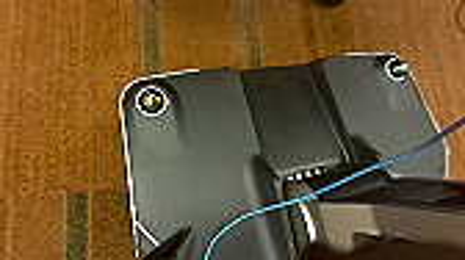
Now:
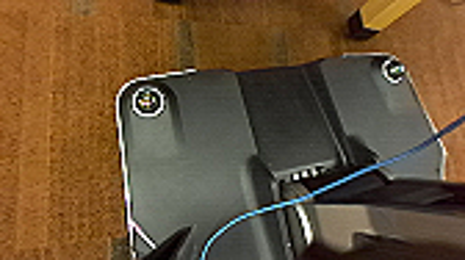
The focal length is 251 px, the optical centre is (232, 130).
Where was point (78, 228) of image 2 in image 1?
[34, 180]
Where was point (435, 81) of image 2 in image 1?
[409, 51]
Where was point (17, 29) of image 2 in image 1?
out of view
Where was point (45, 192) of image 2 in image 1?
[1, 145]
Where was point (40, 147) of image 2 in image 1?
out of view
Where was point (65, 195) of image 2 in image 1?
[20, 148]
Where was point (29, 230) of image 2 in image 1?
out of view
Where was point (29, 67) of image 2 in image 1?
out of view
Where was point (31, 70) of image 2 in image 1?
out of view
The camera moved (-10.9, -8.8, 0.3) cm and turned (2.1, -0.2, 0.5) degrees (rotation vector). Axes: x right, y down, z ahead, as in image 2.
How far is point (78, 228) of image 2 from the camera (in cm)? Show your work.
Same point in image 1: (34, 180)
Lens distortion: small
Without the rotation = (34, 180) rotated by (-2.1, 0.2, -0.5) degrees = (34, 191)
Parallax in x = 34 − 78 = -44 px
Pixels from centre = 34 − 232 = -198 px
Depth = (focal length × move right − pixels from centre × move ahead) ÷ parallax = (251 × (-10.9) − (-198) × 0.3) ÷ (-44) = (-2735.9 − (-59.4)) ÷ (-44) = -2676.5 ÷ (-44) = 60.8 cm
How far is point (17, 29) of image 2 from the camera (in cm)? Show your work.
Same point in image 1: out of view, so can't triangulate
Depth by eye ≈ 68.6 cm
